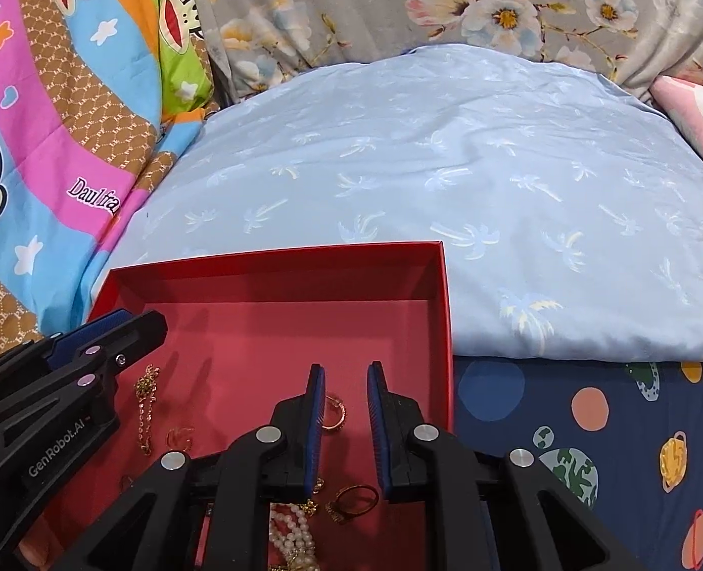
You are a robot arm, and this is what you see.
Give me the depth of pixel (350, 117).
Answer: 445 millimeters
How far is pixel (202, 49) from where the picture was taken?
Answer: 564 millimeters
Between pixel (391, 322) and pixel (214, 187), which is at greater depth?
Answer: pixel (214, 187)
